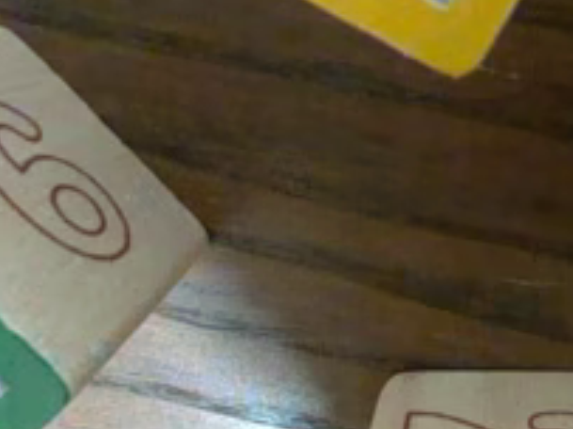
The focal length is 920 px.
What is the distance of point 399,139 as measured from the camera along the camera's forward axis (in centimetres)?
9.0

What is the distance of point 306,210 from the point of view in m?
0.096

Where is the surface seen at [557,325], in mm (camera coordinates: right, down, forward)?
(28, 12, 93)

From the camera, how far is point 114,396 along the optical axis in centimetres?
10.9

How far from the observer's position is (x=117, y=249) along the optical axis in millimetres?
85

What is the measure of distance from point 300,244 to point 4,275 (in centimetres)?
3.2

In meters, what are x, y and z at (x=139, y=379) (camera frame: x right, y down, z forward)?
(-0.015, 0.018, 0.108)

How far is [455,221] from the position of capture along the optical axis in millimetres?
92

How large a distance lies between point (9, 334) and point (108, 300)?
10mm

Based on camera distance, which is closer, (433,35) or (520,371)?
(433,35)

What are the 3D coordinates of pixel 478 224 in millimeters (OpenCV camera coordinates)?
(19, 1, 91)

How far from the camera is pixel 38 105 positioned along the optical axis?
0.090m

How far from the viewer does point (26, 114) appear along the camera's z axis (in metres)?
0.088

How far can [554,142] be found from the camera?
86 millimetres

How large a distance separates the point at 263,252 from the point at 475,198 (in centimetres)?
2.3

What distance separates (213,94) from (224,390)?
1.31 inches

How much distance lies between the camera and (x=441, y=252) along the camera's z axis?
0.306ft

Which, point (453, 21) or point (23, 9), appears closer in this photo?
point (453, 21)

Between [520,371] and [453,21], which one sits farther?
[520,371]

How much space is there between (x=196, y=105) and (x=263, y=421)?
1.42 inches
